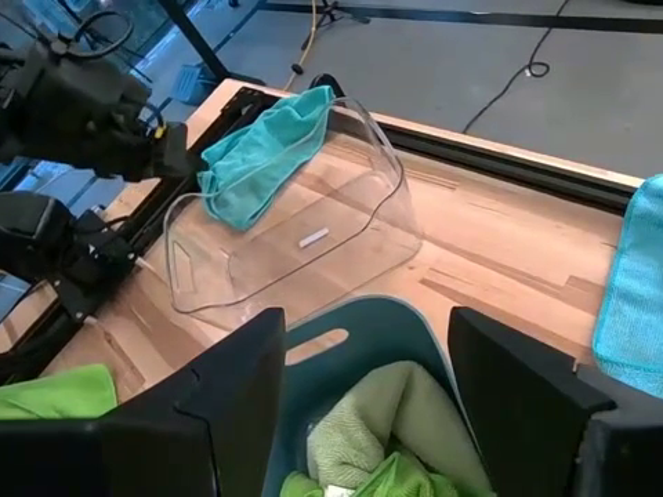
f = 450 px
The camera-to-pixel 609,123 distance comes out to 144.9 centimetres.
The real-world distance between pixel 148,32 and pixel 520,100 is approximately 272.3 centimetres.
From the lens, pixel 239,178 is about 63.9 centimetres away.
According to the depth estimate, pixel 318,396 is 39.8 centimetres from the camera.
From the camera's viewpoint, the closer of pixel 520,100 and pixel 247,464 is pixel 247,464.
